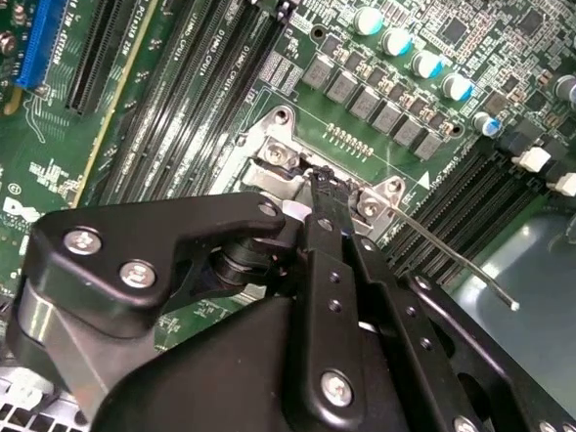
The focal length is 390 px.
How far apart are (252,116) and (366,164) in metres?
0.050

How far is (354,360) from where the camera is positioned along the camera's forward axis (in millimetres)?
72

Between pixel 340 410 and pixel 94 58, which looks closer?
pixel 340 410

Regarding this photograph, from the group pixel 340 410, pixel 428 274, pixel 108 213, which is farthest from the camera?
pixel 428 274

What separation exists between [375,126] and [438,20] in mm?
42

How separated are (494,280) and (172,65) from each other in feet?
0.554

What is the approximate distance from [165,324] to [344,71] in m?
0.154

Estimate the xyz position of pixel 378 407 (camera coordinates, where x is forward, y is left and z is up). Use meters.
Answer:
(0.073, -0.017, -0.037)

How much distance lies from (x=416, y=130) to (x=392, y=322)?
83mm

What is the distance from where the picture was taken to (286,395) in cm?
6.5

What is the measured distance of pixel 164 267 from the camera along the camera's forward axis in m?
0.076

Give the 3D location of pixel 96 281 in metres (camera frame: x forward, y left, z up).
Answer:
(0.065, 0.032, -0.011)

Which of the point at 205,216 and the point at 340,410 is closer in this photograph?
the point at 340,410

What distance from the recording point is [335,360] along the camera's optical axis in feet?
0.229

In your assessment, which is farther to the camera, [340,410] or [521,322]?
[521,322]

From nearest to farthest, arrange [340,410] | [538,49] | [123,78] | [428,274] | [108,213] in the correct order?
[340,410] < [108,213] < [123,78] < [538,49] < [428,274]

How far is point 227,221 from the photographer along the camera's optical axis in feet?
0.329

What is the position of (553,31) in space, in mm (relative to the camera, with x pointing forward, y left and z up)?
(135, -95, 66)

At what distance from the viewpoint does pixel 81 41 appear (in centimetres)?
13.9

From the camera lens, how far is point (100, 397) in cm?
6.1

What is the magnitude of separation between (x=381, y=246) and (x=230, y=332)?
11.9cm

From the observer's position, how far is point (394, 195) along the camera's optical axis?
166mm

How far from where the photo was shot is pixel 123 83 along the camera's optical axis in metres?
0.117
